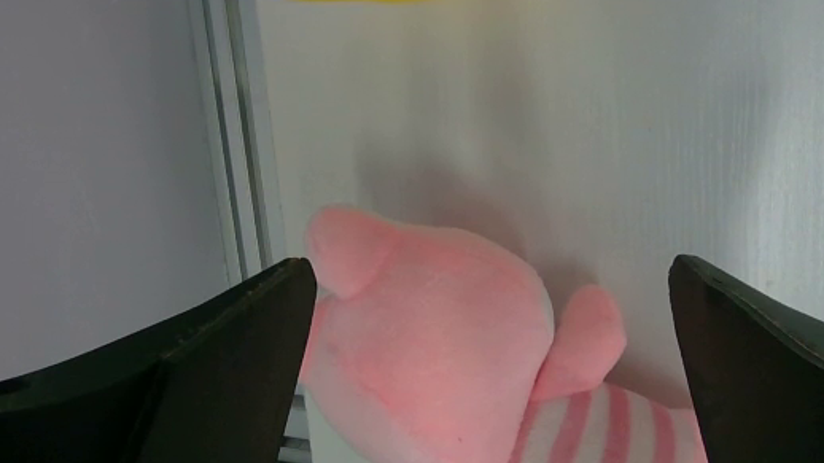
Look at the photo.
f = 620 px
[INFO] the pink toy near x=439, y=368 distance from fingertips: 8cm
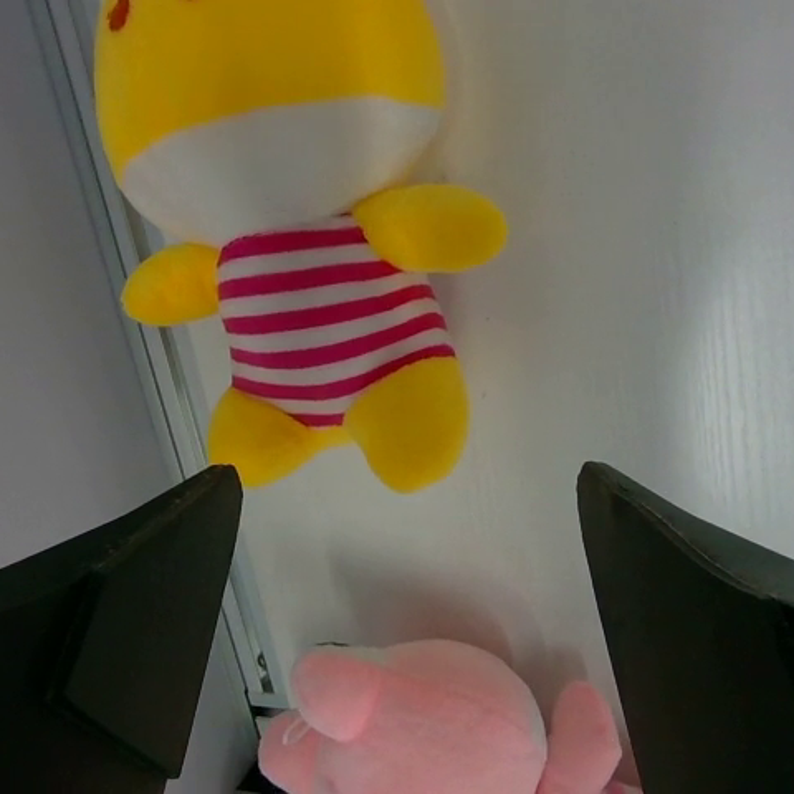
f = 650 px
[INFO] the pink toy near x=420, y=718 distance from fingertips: 13cm
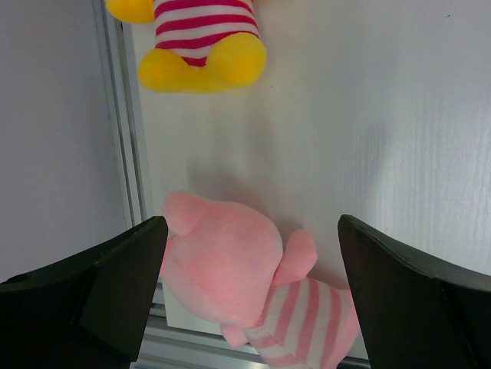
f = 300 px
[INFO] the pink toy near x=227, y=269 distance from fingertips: 8cm
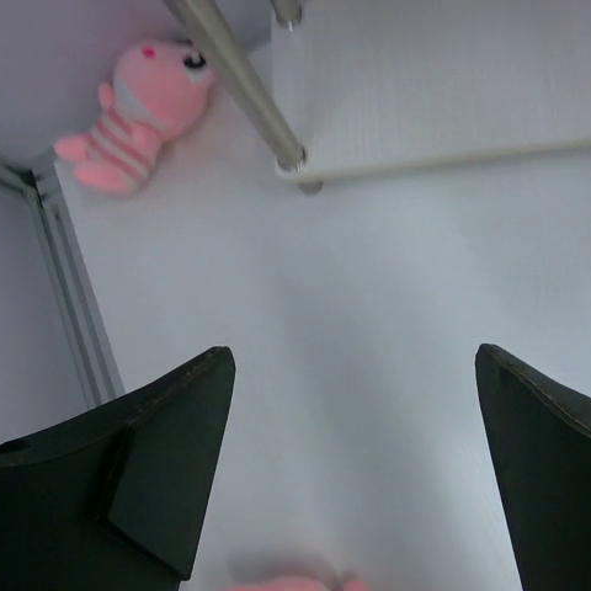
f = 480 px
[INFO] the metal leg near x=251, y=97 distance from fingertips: 27cm
